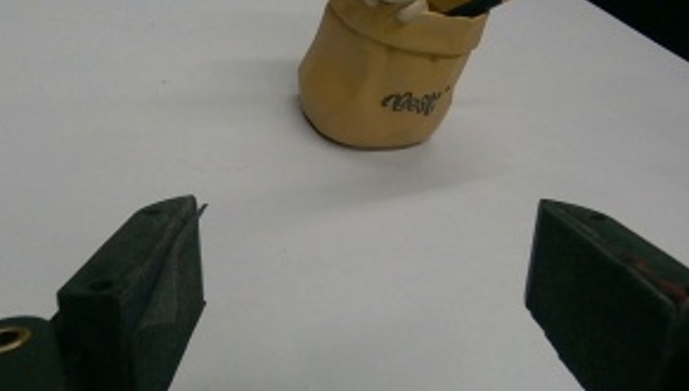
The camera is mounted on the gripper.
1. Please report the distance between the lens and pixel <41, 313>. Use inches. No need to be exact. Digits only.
6
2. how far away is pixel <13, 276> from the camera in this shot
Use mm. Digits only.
165
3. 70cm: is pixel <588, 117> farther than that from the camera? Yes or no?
no
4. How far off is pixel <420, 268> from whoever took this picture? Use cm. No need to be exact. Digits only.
22
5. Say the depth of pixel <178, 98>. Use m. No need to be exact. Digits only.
0.27
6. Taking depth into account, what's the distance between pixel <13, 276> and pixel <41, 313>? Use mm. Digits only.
19
